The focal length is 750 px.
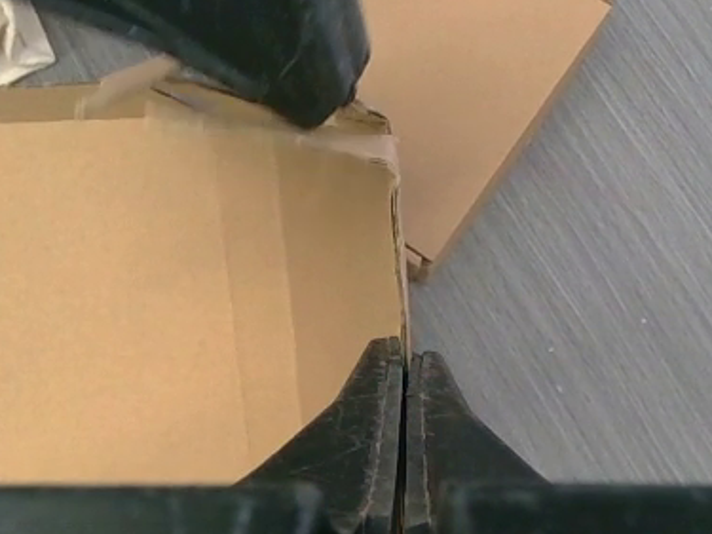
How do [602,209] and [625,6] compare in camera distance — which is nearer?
[602,209]

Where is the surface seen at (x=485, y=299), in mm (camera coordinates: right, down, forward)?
(72, 18, 408)

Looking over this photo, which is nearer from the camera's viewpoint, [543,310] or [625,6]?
[543,310]

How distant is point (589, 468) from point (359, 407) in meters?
0.319

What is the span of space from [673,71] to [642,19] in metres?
0.039

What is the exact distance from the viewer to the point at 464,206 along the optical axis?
388mm

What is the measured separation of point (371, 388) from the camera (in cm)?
11.5

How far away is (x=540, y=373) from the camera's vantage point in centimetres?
39.9

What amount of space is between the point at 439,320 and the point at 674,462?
150 millimetres

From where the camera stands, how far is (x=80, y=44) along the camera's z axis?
0.434m

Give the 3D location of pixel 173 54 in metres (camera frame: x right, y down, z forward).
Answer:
(-0.029, -0.034, 0.123)

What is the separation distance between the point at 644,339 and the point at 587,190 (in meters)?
0.092

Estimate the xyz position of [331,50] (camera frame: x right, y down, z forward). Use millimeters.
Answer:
(-4, -35, 120)

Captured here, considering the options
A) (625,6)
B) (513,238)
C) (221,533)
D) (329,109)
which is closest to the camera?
(221,533)

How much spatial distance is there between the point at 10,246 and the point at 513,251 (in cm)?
25.1

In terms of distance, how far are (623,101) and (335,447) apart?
407 mm

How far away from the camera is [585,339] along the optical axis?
0.405 meters

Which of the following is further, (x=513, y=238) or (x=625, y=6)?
(x=625, y=6)

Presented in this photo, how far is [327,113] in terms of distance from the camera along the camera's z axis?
0.426 ft

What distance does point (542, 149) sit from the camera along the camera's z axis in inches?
17.00

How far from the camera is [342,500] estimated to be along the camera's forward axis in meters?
0.074

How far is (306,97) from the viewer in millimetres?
126

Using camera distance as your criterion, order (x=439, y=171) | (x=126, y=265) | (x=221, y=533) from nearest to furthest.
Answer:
(x=221, y=533) → (x=126, y=265) → (x=439, y=171)
